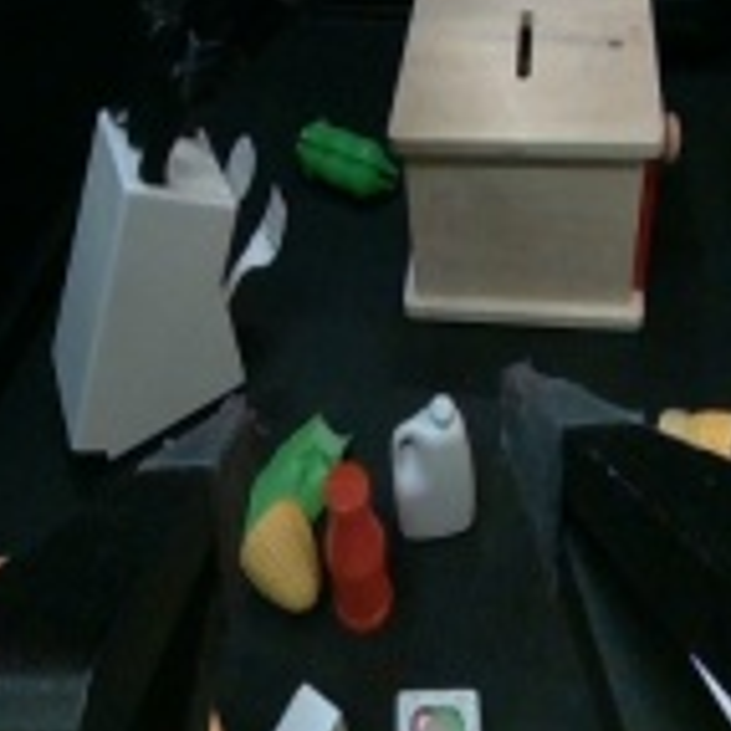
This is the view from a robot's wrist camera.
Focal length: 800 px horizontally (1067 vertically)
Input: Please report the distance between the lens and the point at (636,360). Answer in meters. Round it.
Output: About 0.49m.
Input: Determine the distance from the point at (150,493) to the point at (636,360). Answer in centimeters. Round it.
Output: About 42cm.
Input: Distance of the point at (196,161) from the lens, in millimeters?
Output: About 459mm.
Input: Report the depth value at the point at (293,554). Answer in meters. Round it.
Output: About 0.42m.
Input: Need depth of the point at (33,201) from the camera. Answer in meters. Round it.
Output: About 0.58m.
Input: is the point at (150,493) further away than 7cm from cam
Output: Yep.
